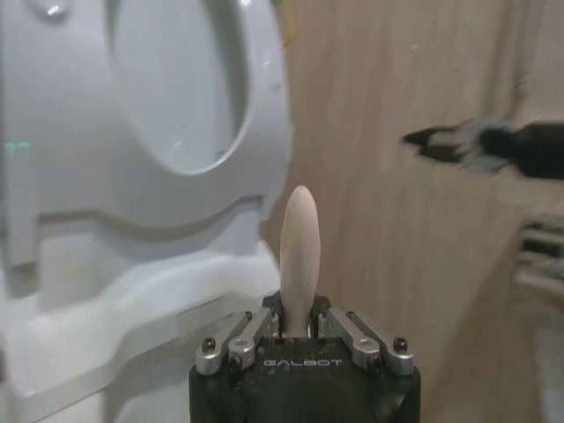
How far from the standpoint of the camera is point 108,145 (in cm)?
31.1

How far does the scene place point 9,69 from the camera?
0.25m

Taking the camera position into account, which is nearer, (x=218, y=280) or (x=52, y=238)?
(x=52, y=238)

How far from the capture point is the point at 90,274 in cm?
34.5

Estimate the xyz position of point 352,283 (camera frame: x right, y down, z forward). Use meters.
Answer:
(0.186, 0.144, 0.800)

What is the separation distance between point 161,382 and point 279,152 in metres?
0.33

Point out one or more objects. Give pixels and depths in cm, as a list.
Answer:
- white handle (297,251): 16.4 cm

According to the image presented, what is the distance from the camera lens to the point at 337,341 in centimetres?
13.5

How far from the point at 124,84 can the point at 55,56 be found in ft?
0.37

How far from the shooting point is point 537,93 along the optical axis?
54.8 cm

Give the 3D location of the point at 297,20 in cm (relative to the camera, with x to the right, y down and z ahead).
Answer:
(3.3, -42.9, 84.2)

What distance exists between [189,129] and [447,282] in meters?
0.61

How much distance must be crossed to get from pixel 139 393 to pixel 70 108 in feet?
0.96

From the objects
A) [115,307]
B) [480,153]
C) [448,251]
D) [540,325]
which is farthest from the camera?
[448,251]

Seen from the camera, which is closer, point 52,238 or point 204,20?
point 52,238

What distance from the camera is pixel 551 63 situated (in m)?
0.53

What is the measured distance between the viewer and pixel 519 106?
0.56m

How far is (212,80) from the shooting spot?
47.0cm
